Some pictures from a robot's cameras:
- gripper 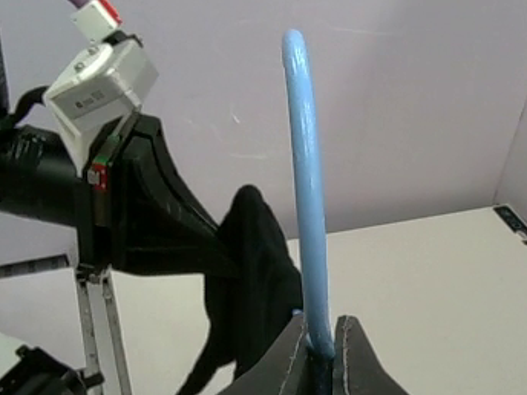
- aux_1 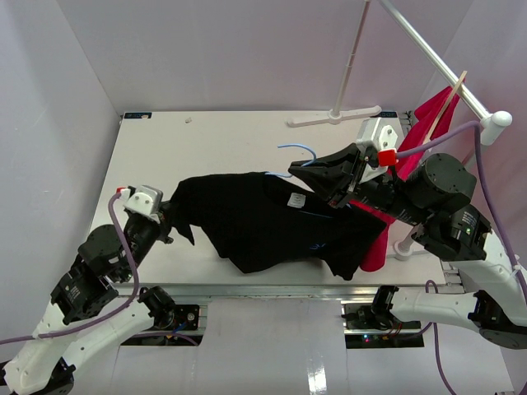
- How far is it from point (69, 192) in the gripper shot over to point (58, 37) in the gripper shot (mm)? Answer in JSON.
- {"estimate_mm": 399}
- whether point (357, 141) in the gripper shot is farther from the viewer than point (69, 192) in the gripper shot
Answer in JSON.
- {"estimate": true}
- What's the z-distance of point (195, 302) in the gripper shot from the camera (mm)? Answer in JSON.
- {"estimate_mm": 852}
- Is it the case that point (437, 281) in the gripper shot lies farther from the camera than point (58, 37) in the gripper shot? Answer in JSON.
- {"estimate": true}
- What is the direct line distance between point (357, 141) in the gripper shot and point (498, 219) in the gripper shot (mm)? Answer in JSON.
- {"estimate_mm": 313}
